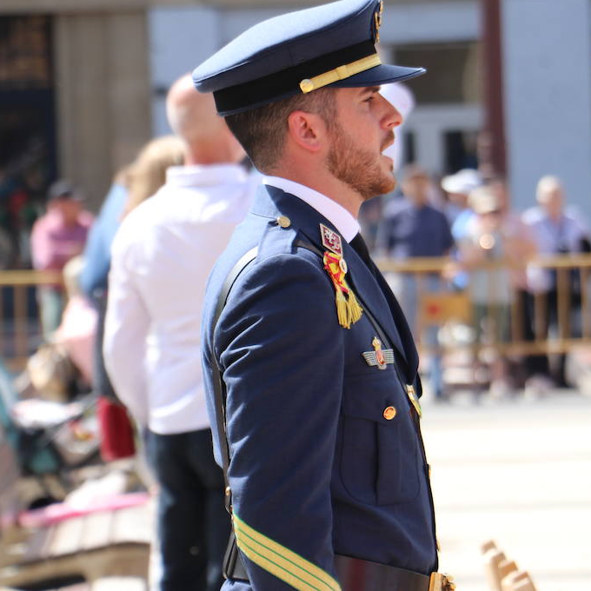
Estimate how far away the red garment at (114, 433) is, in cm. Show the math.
Endpoints: (106, 396), (112, 462)
Actual span ≈ 24.9 cm
Span in pixels = √((112 − 106)² + (462 − 396)²) = 66 px
Focal length ≈ 3040 px
Depth = focal length × actual span / span in pixels = 3040 × 24.9 / 66 = 1146.9 cm
